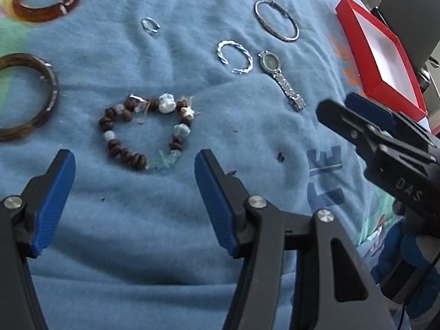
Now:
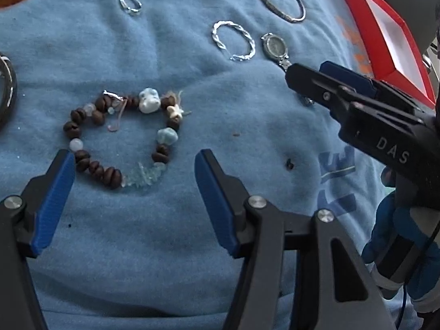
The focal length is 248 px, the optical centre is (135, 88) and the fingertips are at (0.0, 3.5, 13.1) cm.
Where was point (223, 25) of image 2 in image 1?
[226, 44]
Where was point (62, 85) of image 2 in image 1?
[96, 89]
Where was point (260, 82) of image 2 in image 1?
[256, 91]
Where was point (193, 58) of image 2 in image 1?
[202, 71]
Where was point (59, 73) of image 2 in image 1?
[94, 79]
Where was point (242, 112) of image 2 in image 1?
[241, 114]
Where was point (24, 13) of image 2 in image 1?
[61, 28]
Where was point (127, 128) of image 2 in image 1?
[149, 124]
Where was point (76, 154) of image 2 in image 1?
[109, 143]
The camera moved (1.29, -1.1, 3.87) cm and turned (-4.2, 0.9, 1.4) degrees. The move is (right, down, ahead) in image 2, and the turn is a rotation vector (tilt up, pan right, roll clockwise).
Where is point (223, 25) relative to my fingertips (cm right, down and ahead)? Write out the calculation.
Same point in image 1: (226, 44)
Lens distortion: small
Without the rotation = (226, 44) rotated by (4.2, -0.9, -1.4) degrees = (222, 23)
Disparity in y = 23 − 25 = -2 px, too small to triangulate
Depth ≈ 19.0 cm
Right of the camera ≈ 7.2 cm
Down from the camera ≈ -5.2 cm
Offset = (right, down, depth) − fingertips = (7.2, -5.2, 19.0) − (0.0, 3.5, 13.1) = (7.2, -8.7, 5.9) cm
If I closed now, would that point be between the fingertips? no
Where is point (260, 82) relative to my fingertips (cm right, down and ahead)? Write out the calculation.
Same point in image 1: (256, 91)
Lens distortion: too large to triangulate
Depth ≈ 16.8 cm
Right of the camera ≈ 9.2 cm
Down from the camera ≈ -0.5 cm
Offset = (right, down, depth) − fingertips = (9.2, -0.5, 16.8) − (0.0, 3.5, 13.1) = (9.2, -4.0, 3.7) cm
If I closed now, would that point be between the fingertips? no
